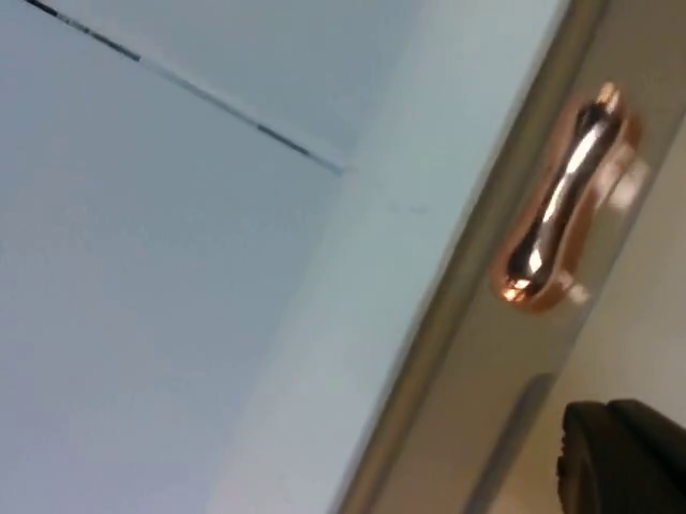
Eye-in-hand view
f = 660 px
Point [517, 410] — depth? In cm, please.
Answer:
I'd say 40.3 cm.
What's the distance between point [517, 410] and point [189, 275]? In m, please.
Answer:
0.227 m or so.
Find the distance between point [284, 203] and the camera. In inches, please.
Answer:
About 17.8 in.
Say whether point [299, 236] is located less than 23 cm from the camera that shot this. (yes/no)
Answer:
No
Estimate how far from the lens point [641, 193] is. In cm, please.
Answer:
I'd say 39.2 cm.
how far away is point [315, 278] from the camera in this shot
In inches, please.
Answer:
Maybe 19.2 in.
